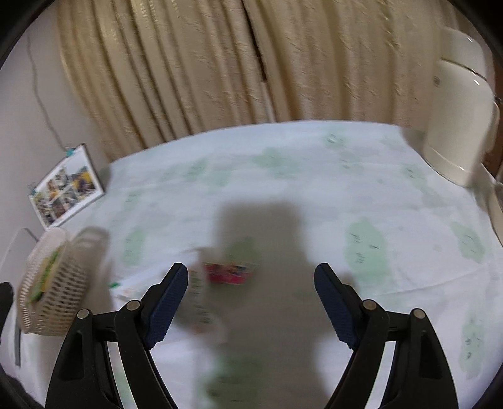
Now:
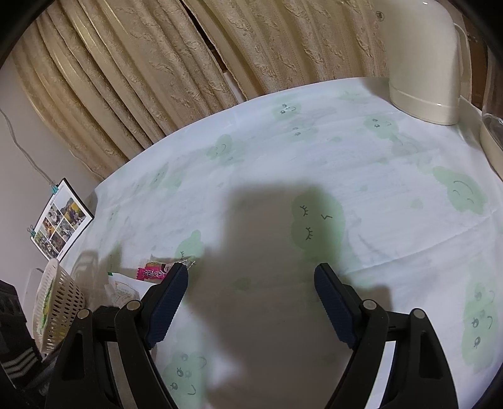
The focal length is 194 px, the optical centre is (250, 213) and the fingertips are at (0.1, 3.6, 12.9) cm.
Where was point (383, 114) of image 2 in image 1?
[416, 167]
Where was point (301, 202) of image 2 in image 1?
[352, 230]
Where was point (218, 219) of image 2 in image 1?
[273, 230]
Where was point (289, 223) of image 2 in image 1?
[342, 246]
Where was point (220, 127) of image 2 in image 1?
[269, 139]
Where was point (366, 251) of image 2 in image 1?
[401, 278]
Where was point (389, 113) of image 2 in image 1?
[420, 166]
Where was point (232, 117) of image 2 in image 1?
[283, 133]
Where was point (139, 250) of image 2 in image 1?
[171, 243]
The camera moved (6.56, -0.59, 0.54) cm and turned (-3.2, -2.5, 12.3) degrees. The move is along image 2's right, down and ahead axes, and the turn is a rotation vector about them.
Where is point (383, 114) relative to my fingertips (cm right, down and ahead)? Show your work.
Match in image 1: (416, 167)
Lens distortion: too large to triangulate
Depth by eye ≈ 18.6 cm
Right of the camera ≈ 17.7 cm
Down from the camera ≈ -13.1 cm
From the fingertips = (right, down, depth) - fingertips = (17.7, -13.1, 18.6) - (0.1, 3.6, 12.9) = (17.6, -16.7, 5.7) cm
Is that point where the fingertips would close? no
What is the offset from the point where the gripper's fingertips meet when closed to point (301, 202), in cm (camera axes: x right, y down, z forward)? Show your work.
Match in image 1: (352, 230)
Lens distortion: too large to triangulate
Depth by eye ≈ 16.1 cm
Right of the camera ≈ 4.4 cm
Down from the camera ≈ -1.0 cm
From the fingertips = (right, down, depth) - fingertips = (4.4, -1.0, 16.1) - (0.1, 3.6, 12.9) = (4.3, -4.6, 3.2) cm
Is that point where the fingertips would close? no
